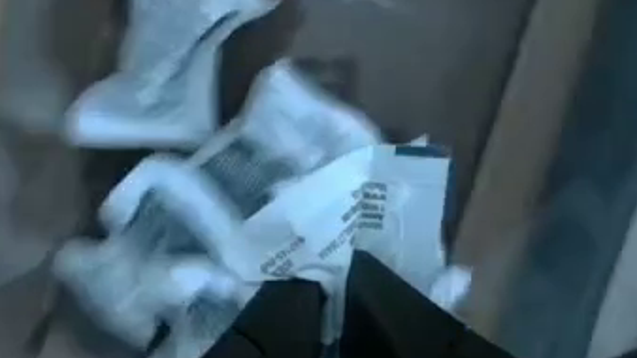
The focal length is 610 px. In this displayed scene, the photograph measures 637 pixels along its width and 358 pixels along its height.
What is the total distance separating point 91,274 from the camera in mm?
158

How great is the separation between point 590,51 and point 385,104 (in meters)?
0.065

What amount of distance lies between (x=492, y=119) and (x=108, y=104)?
11.2 centimetres

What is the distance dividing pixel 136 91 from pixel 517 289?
0.452 ft

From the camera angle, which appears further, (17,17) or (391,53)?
(391,53)

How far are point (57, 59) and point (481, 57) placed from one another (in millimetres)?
120

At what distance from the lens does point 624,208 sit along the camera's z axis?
20.8cm

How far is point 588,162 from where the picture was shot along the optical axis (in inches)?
7.89

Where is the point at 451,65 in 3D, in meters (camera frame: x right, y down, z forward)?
(0.038, -0.033, 0.181)

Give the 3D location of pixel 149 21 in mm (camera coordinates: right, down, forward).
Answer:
(-43, -40, 150)

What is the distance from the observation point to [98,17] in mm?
155

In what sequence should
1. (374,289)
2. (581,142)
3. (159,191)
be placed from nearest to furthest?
(374,289) → (159,191) → (581,142)

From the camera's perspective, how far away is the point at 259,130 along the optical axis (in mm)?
149

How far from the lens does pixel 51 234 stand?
0.167 meters

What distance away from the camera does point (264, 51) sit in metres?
0.168

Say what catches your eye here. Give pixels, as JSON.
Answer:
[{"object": "small white printed packet", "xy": [345, 221]}]

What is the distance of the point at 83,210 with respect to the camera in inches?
6.60
